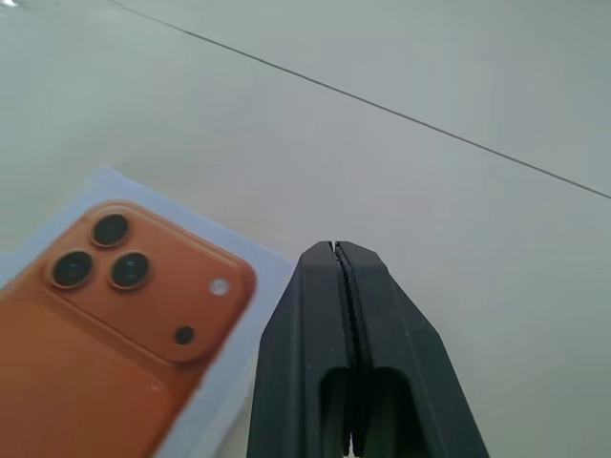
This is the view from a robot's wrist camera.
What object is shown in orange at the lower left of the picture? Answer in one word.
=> Phone
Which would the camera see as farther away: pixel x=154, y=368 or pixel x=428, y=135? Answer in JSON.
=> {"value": "pixel x=428, y=135"}
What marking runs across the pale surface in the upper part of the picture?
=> A thin dark line runs diagonally across it.
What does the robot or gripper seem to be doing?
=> Its closed gripper is held over a pale surface, but it's not clear what task is going on.
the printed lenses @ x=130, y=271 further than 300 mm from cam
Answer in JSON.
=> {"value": false}
